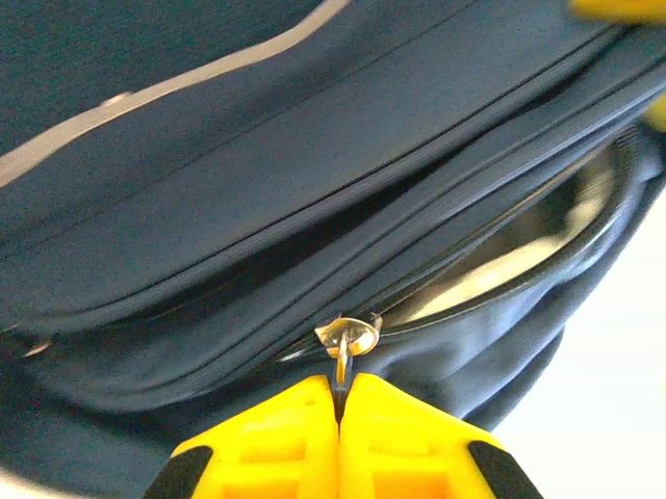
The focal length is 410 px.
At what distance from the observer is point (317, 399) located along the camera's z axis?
7.9 centimetres

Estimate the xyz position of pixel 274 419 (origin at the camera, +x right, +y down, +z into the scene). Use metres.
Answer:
(-0.011, 0.031, 0.072)

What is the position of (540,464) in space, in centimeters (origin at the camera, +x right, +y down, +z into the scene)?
(12.6, 13.3, 24.8)

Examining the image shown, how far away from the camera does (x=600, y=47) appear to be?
4.15 inches

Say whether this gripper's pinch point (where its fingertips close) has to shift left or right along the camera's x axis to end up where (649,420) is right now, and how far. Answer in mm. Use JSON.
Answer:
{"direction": "right", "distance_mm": 210}

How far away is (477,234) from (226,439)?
0.079 m

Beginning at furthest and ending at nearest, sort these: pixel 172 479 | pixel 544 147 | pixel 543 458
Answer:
1. pixel 543 458
2. pixel 544 147
3. pixel 172 479

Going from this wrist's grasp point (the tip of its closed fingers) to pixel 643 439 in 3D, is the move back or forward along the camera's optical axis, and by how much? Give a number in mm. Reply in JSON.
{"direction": "forward", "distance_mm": 175}

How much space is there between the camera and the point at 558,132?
10.4cm

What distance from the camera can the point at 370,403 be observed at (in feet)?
0.253

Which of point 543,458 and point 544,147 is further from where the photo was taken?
point 543,458

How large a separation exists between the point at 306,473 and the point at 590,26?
122 mm

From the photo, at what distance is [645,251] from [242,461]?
1.096ft

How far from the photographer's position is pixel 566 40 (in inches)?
4.12

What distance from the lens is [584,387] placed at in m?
0.264

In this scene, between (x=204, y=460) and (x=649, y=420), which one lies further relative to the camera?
(x=649, y=420)

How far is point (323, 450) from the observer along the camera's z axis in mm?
62

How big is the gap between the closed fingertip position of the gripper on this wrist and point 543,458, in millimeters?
223

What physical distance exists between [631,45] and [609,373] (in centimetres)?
24.1

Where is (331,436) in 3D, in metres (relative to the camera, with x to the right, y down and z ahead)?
(0.000, 0.031, 0.066)

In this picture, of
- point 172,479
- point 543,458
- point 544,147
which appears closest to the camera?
point 172,479

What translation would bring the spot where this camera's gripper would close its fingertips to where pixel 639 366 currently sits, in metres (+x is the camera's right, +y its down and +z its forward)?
(0.207, 0.047, 0.184)

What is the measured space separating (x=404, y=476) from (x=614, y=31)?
118 millimetres

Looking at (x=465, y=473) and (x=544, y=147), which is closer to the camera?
(x=465, y=473)

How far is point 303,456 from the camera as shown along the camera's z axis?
0.203ft

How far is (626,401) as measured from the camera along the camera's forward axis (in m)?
0.270
